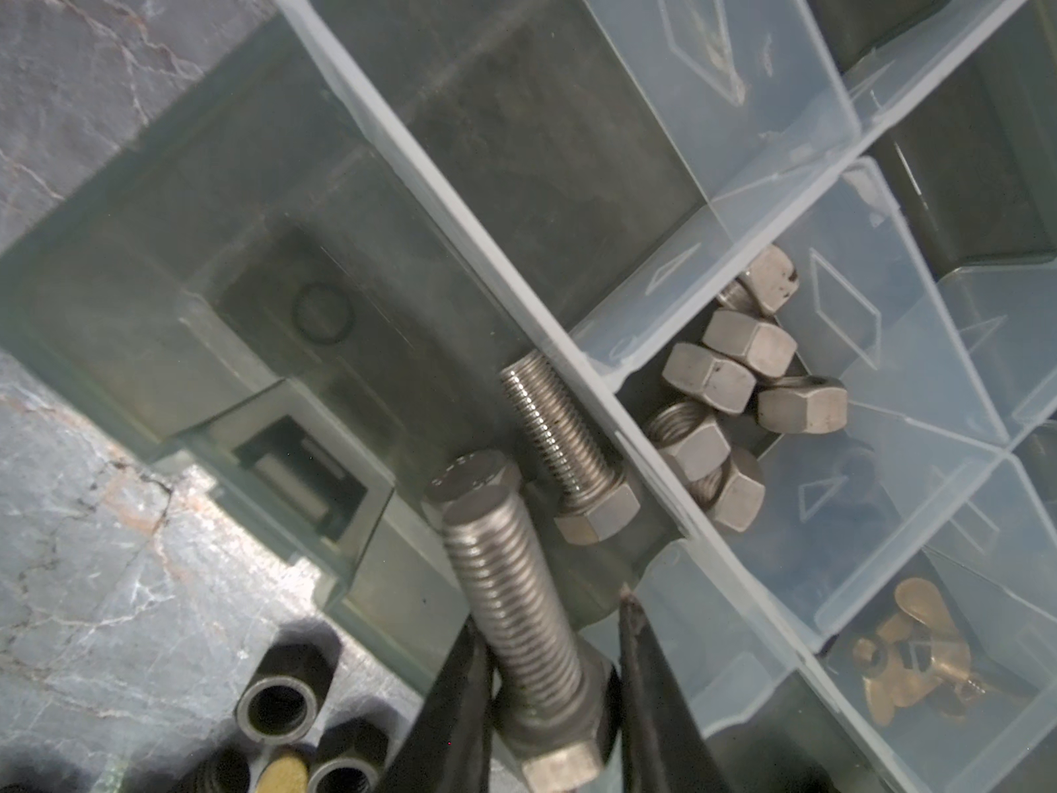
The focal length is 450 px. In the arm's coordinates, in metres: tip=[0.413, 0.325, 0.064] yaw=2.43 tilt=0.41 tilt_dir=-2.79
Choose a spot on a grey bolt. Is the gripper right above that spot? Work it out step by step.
Grey bolt: at (600, 507)
Where the gripper would land: (567, 644)
Offset right in the image ≈ 0.014 m
Offset up in the image ≈ 0.019 m
Image right, in the arm's axes = (cos(yaw), sin(yaw)) = (cos(2.43), sin(2.43)) = (-0.757, 0.653)
Image up, in the arm's axes = (-sin(yaw), cos(yaw)) = (-0.653, -0.757)
Move = offset right * image right + offset up * image up = 0.014 * (-0.757, 0.653) + 0.019 * (-0.653, -0.757) = (-0.023, -0.005) m
Goal = tip + move = (0.413, 0.325) + (-0.023, -0.005) = (0.390, 0.320) m
Distance to move = sqrt((-0.023)^2 + (-0.005)^2) = 0.024 m
Lined up (within 0.02 m)? 0.024 >= 0.02, so no
